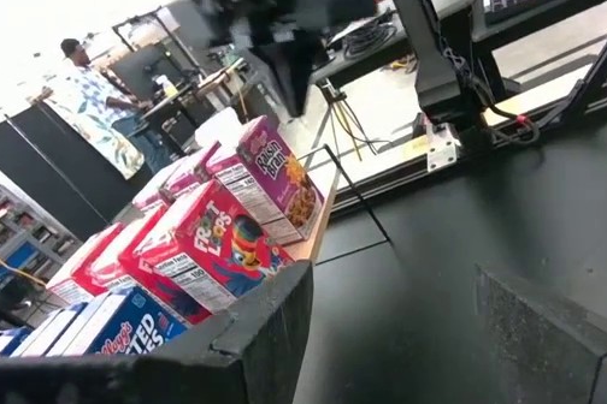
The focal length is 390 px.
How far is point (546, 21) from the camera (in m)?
0.834
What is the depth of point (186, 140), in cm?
398.4
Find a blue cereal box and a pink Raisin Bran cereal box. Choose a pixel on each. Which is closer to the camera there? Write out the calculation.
Blue cereal box: at (130, 326), depth ≈ 22.2 cm
Pink Raisin Bran cereal box: at (259, 170), depth ≈ 37.7 cm
Comparison: 22.2 < 37.7
Answer: blue cereal box
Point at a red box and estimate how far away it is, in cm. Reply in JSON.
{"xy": [71, 284], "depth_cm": 33.0}
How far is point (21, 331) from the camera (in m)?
0.283
